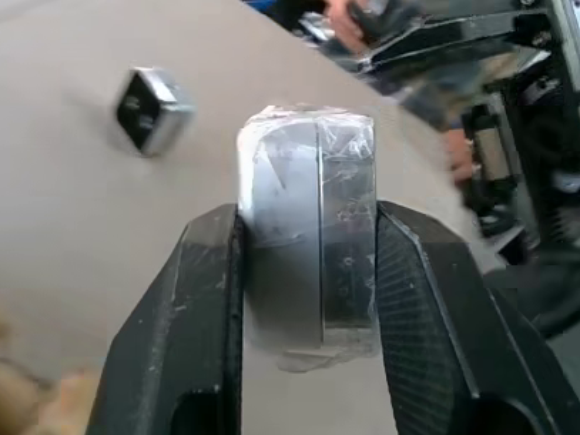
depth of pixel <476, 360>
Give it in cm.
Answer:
6.4 centimeters
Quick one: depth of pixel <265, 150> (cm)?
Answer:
9.7 centimeters
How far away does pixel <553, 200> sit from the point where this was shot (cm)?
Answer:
19.3 centimeters
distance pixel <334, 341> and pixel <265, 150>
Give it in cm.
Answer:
3.5 centimeters
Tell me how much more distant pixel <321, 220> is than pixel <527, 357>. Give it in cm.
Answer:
2.5 centimeters
